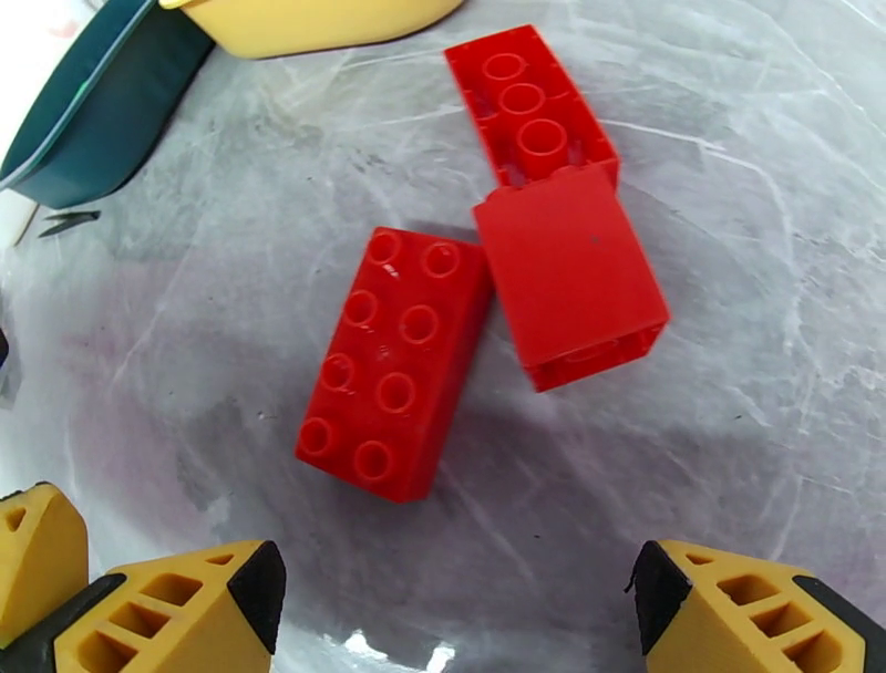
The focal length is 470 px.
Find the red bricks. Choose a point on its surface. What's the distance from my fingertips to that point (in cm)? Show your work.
Where the fingertips would meet: at (464, 571), depth ≈ 9.0 cm
Red bricks: at (393, 360), depth ≈ 10.9 cm
Forward = object depth - fingertip depth = 10.9 - 9.0 = 1.9 cm
Right of the fingertips ≈ -1.6 cm
Down from the fingertips ≈ -4.4 cm
Total distance = √(forward² + right² + down²) = √(1.9² + (-1.6)² + (-4.4)²) = 5.1 cm
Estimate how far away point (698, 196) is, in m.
0.120
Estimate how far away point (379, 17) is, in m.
0.147
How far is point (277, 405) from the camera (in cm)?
13.6
